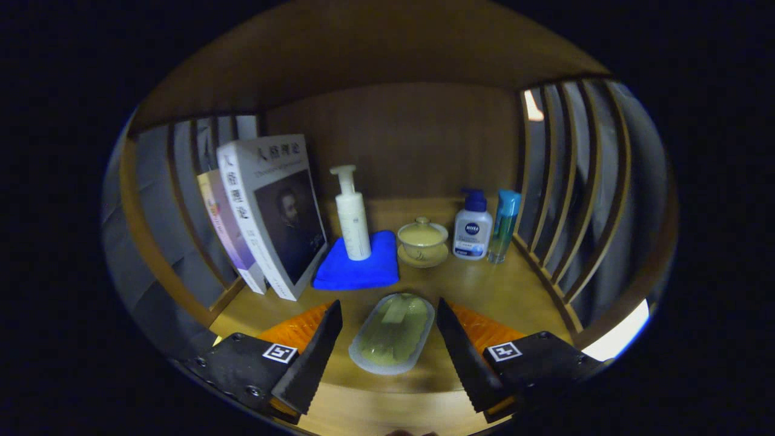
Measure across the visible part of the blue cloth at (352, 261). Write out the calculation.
Actual size ≈ 12.4 cm
Edges: (321, 264), (396, 257)
Apparent size = sqrt((396 - 321)^2 + (264 - 257)^2) = 75 px
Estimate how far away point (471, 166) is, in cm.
33.0
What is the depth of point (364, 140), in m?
0.33
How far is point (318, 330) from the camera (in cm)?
9.3
